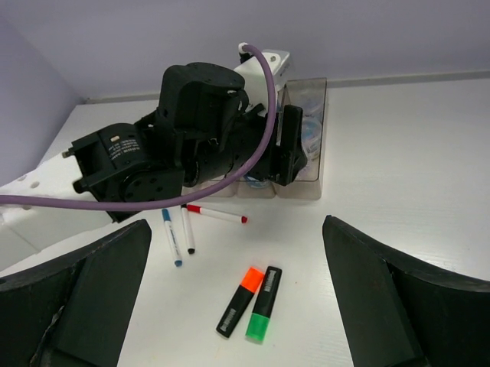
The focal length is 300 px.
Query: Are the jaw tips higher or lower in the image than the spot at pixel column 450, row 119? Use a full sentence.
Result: The jaw tips are lower in the image.
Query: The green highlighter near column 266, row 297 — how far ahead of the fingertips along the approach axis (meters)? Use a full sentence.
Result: Projected onto the approach axis, the distance from the fingertips to the green highlighter near column 266, row 297 comes to 0.075 m.
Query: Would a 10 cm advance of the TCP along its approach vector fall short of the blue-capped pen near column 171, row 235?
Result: Yep
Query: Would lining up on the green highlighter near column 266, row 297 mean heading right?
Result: Yep
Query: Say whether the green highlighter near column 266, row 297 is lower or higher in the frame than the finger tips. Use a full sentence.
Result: The green highlighter near column 266, row 297 is lower in the frame.
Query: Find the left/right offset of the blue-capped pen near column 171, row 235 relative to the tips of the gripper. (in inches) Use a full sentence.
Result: The TCP must translate sideways to align with the blue-capped pen near column 171, row 235, by 5.2 in to the left.
